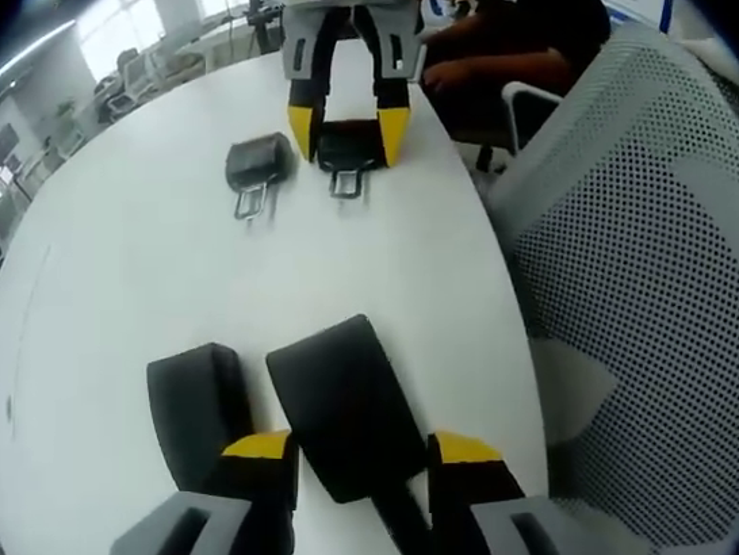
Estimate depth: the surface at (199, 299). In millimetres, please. 158 mm
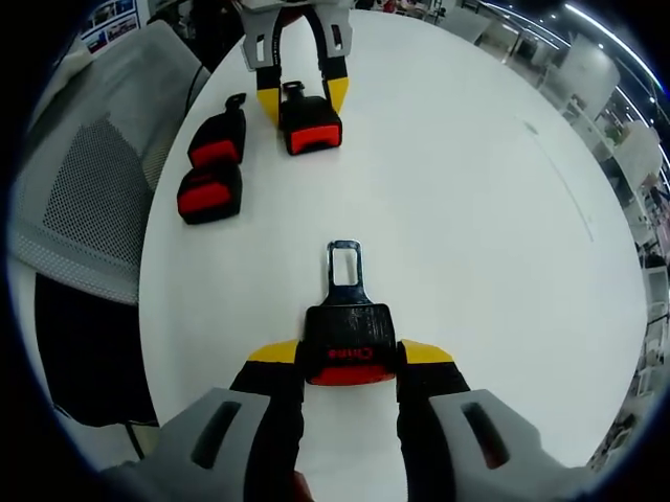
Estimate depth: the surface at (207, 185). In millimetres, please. 136 mm
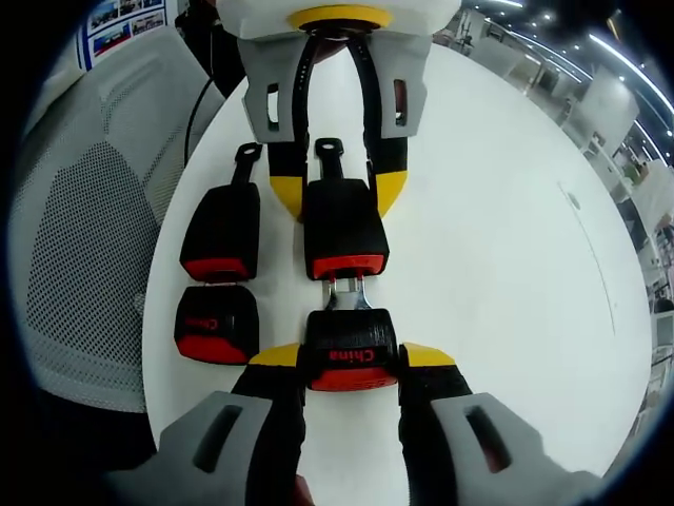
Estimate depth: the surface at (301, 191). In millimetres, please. 136 mm
